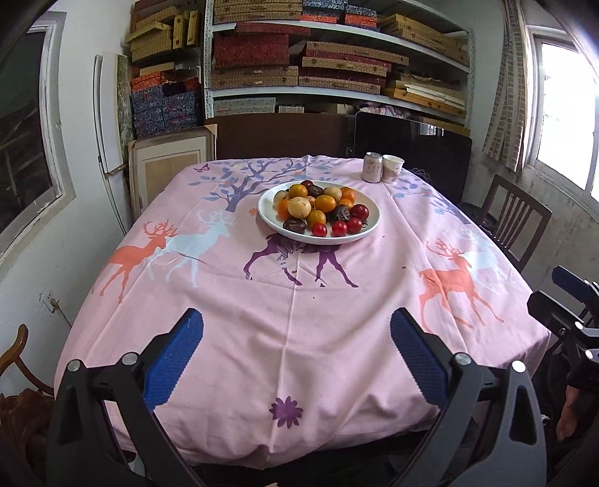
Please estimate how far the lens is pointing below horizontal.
About 35 degrees.
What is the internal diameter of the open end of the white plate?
About 0.24 metres.
